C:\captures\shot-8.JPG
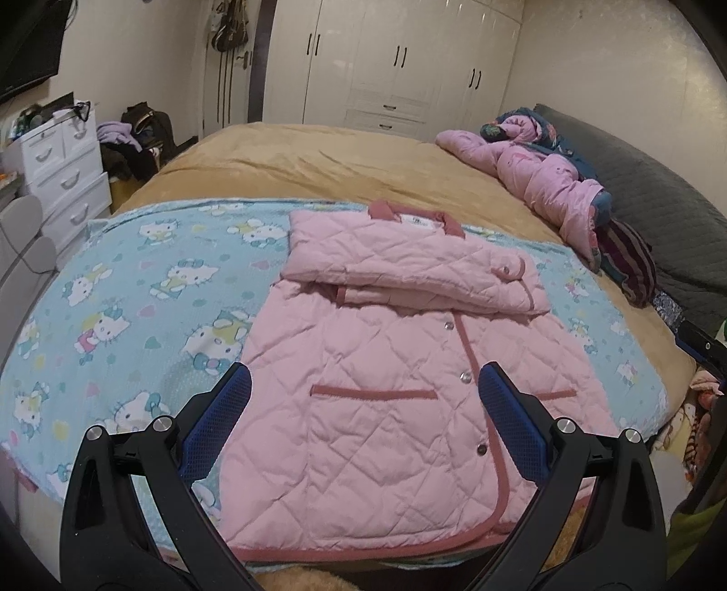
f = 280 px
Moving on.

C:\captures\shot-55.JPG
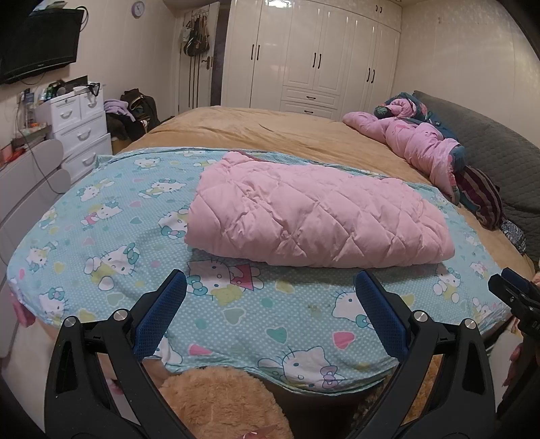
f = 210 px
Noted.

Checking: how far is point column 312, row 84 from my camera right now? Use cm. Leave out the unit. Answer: 232.8
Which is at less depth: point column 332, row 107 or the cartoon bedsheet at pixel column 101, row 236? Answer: cartoon bedsheet at pixel column 101, row 236
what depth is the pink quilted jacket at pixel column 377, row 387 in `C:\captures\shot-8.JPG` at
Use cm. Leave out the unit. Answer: 29.9
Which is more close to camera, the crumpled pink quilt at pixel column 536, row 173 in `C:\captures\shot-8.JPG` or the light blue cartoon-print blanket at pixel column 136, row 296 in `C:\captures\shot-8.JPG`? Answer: light blue cartoon-print blanket
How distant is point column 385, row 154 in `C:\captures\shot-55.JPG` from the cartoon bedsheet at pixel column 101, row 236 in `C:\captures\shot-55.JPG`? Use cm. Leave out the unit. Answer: 138.4
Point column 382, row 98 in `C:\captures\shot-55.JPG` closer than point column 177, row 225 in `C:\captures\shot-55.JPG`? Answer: no
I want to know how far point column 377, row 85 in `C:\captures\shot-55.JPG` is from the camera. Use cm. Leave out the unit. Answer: 225.5
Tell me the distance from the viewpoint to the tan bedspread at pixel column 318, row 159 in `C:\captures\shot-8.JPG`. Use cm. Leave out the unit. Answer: 97.2
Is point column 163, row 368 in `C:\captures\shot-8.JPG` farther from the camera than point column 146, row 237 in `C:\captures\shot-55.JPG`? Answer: no
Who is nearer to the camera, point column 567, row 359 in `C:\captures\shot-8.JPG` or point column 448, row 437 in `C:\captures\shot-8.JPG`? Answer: point column 448, row 437 in `C:\captures\shot-8.JPG`
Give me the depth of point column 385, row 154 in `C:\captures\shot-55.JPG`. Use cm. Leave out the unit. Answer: 110.4
